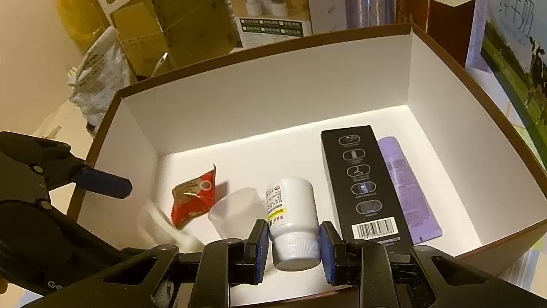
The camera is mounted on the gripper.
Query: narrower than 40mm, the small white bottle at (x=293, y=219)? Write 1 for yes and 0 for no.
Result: 1
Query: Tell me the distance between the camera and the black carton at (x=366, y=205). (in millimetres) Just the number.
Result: 192
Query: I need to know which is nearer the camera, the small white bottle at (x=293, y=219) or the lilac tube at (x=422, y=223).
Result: small white bottle
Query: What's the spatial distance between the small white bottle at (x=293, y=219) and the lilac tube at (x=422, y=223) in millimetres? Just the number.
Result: 166
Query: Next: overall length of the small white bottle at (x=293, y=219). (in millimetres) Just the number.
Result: 45
